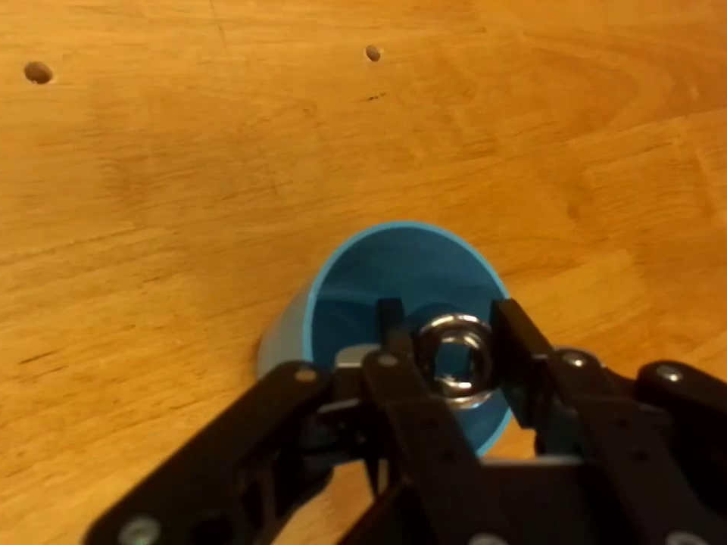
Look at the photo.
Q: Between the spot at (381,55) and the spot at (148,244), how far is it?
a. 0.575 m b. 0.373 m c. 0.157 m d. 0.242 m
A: c.
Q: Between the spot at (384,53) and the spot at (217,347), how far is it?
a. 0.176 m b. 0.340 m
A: a.
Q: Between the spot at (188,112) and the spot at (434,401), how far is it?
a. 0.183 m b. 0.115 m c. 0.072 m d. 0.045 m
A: a.
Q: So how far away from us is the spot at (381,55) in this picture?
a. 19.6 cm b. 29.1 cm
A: b.
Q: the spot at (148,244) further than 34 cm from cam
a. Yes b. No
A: b.
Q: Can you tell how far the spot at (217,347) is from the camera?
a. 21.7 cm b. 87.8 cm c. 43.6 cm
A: a.
